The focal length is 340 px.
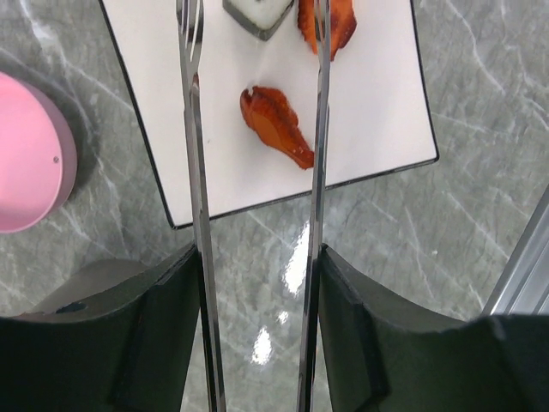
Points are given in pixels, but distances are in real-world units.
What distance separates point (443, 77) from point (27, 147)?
33.2cm

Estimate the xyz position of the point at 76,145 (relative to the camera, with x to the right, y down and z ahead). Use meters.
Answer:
(-0.154, -0.049, 0.261)

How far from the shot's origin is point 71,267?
0.921ft

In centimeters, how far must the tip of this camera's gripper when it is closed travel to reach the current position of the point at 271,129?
11.3

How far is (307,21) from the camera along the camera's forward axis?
0.234 meters

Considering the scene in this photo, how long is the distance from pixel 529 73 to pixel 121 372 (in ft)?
1.163

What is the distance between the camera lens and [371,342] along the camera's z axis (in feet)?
0.210

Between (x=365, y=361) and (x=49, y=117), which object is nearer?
(x=365, y=361)

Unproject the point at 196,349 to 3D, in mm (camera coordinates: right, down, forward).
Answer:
(-70, 129, 305)

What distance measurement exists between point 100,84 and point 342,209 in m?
0.216

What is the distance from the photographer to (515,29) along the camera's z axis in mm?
269

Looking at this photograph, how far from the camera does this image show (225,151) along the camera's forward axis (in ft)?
0.842

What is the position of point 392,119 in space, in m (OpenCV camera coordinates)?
(0.092, -0.068, 0.258)

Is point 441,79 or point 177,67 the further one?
point 441,79

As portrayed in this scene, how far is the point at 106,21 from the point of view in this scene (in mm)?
228

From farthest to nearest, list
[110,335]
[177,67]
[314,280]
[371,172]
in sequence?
[371,172] → [177,67] → [314,280] → [110,335]

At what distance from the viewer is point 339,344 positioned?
0.313 feet

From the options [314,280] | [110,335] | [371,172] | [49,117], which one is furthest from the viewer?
[371,172]

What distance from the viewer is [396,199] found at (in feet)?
0.956

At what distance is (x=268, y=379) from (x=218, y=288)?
0.105 metres

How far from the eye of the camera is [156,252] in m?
0.284

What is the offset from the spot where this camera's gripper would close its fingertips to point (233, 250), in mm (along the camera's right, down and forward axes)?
(-28, 18, 140)

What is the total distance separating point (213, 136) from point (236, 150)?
20 mm

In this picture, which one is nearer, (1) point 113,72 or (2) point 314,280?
(2) point 314,280

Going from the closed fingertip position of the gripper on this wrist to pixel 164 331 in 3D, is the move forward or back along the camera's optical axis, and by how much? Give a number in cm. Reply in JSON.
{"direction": "back", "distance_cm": 5.5}

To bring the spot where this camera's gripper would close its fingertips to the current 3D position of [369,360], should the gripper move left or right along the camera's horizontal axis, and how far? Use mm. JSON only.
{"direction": "right", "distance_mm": 25}

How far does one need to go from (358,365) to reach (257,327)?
246 mm
